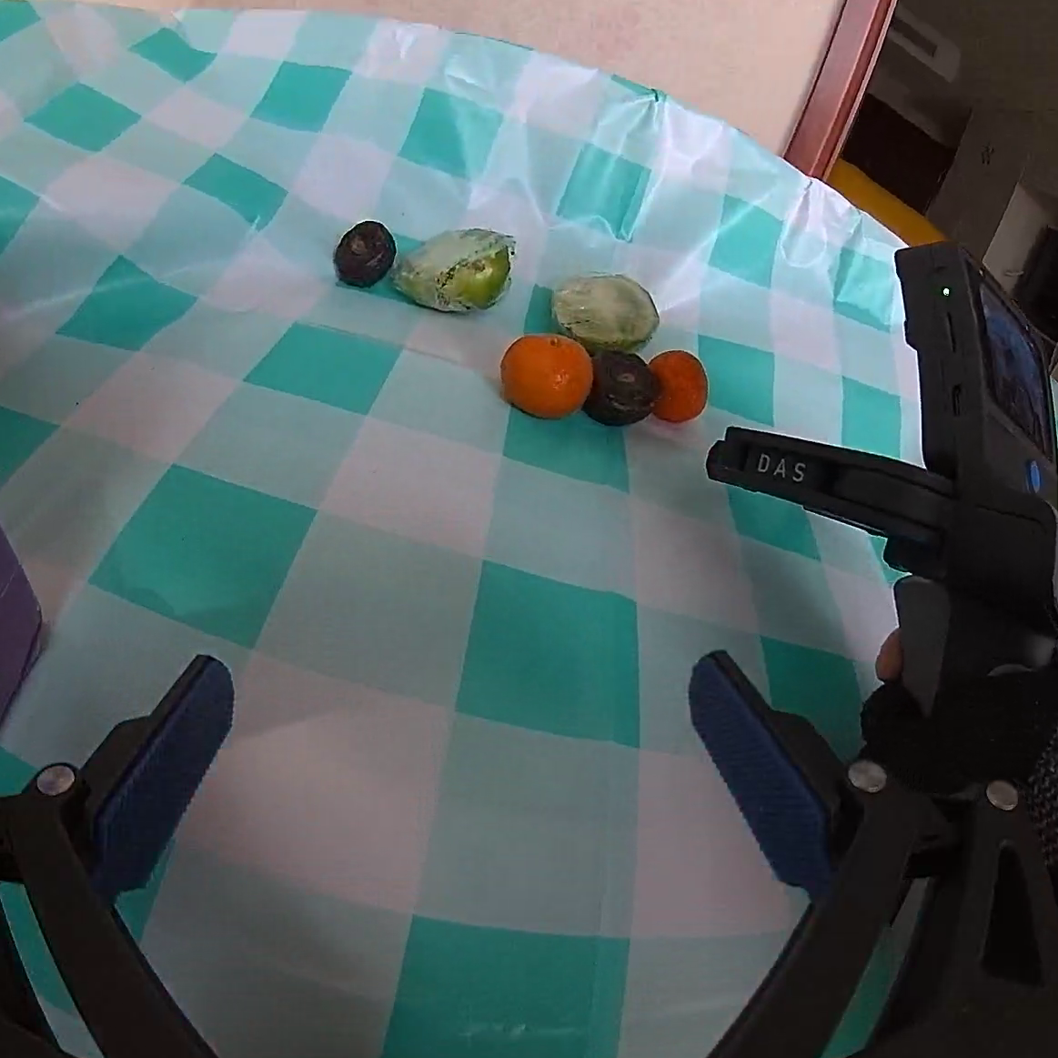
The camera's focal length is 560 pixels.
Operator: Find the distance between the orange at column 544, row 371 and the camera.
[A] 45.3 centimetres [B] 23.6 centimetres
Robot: [B] 23.6 centimetres
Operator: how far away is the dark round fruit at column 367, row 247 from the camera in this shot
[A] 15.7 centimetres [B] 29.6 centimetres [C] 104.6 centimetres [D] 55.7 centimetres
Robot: [B] 29.6 centimetres
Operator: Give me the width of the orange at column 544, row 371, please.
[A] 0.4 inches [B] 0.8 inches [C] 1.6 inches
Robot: [C] 1.6 inches
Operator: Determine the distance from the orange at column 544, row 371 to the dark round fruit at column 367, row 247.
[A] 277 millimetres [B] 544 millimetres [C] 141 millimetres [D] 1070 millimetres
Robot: [C] 141 millimetres
